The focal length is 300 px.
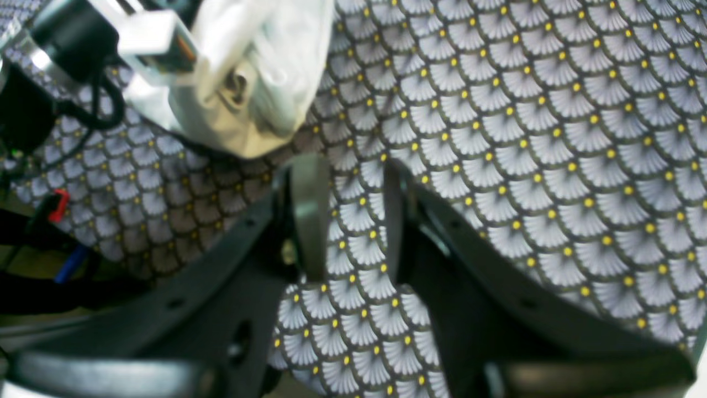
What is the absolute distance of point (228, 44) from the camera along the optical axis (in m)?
0.203

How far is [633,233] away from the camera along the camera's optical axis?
0.217 metres

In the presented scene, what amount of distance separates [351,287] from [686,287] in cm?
23.7

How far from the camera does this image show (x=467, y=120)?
9.84 inches

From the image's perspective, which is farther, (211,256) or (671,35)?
(671,35)

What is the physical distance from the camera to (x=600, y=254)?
0.218 m

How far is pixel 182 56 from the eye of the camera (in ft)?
0.598

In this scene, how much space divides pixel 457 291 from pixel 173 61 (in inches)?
7.99

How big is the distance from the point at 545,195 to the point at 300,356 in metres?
0.229

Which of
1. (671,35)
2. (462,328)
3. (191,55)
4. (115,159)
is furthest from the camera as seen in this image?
(115,159)

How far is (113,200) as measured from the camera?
0.304 m

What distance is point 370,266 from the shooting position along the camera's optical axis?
24.4 cm

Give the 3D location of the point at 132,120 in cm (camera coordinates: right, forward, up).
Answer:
(-23.2, 31.3, 8.3)

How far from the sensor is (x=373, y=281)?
0.793 ft

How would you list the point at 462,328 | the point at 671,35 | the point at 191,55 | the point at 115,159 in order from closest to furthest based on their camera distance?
the point at 462,328 → the point at 191,55 → the point at 671,35 → the point at 115,159

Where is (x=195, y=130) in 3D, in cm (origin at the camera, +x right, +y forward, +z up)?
(-12.3, 23.3, 5.3)

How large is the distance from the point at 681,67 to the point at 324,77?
0.935 ft

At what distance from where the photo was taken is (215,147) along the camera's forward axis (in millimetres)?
251

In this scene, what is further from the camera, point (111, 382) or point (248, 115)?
point (248, 115)

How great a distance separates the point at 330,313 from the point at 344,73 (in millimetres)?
209

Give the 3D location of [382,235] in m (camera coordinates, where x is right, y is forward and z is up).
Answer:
(0.022, 0.247, -0.029)

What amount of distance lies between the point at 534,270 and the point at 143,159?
0.368 m

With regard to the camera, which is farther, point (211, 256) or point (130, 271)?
point (130, 271)
